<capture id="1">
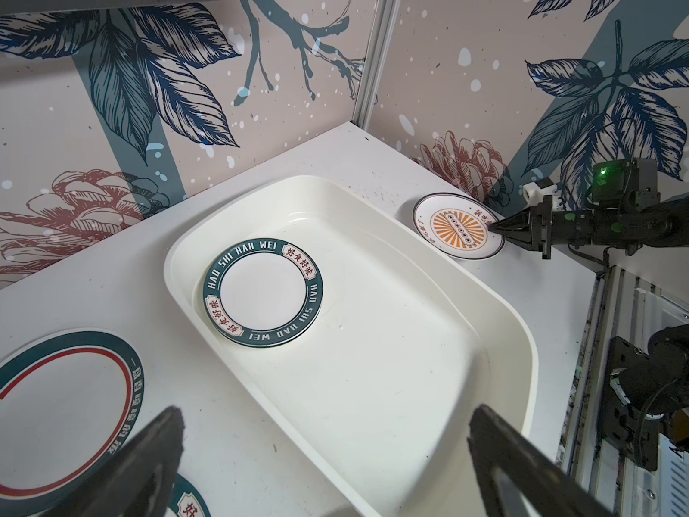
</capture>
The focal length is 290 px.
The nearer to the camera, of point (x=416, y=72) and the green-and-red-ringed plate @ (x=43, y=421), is the green-and-red-ringed plate @ (x=43, y=421).
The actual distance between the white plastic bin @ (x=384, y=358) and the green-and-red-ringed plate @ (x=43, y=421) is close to 41.9 cm.
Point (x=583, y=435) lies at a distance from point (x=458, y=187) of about 56.9 cm.
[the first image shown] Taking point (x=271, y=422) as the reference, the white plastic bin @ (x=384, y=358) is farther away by 7.9 cm.
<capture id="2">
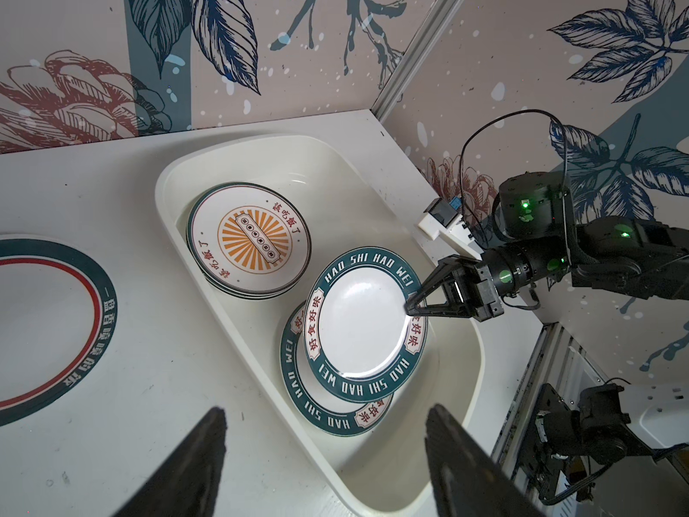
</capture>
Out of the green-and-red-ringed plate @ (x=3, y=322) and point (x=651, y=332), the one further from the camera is point (x=651, y=332).
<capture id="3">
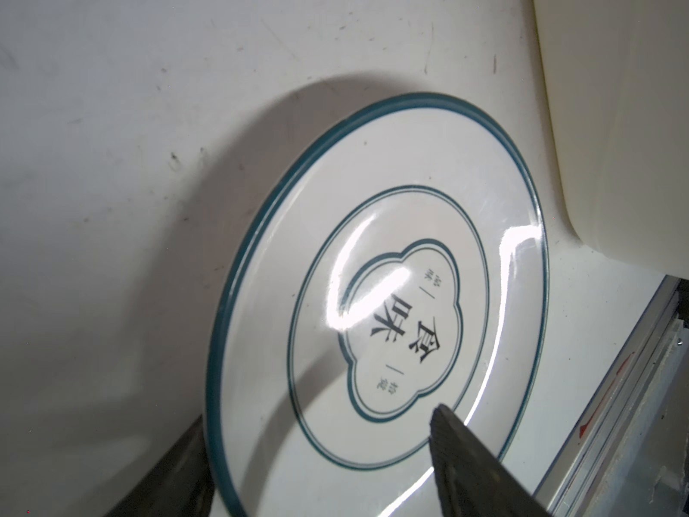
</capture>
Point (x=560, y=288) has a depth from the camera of 21.8 cm.
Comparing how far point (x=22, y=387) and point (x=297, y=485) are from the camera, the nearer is point (x=22, y=387).
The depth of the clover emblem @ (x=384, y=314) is 11.8 cm.
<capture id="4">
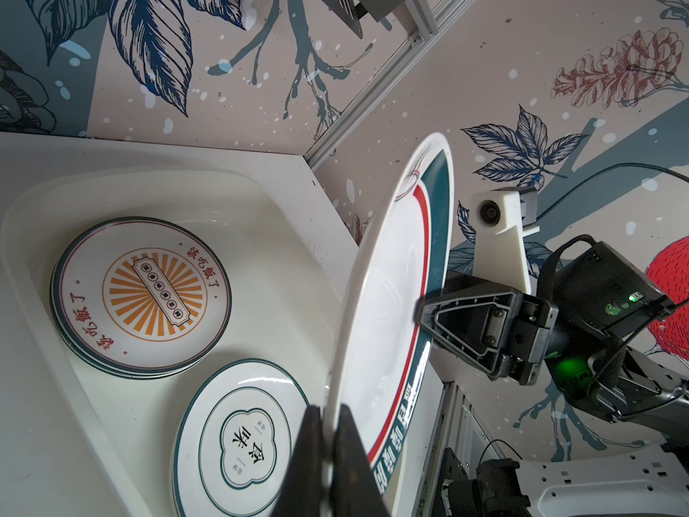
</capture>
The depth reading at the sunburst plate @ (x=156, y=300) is 32.4 cm.
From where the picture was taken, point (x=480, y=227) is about 26.3 cm away.
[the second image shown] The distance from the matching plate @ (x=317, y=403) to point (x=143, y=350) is 21.4 cm.
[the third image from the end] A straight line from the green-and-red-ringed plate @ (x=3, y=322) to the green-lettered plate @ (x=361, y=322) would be 37.4 cm long.
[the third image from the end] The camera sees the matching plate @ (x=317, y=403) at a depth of 37.4 cm.
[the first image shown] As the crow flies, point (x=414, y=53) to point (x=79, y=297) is 82.5 cm.
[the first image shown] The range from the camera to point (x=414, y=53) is 71.7 cm.
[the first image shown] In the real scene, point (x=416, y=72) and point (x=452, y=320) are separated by 58.7 cm, point to point.
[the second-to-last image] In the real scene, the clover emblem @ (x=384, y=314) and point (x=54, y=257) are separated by 10.2 cm, point to point.
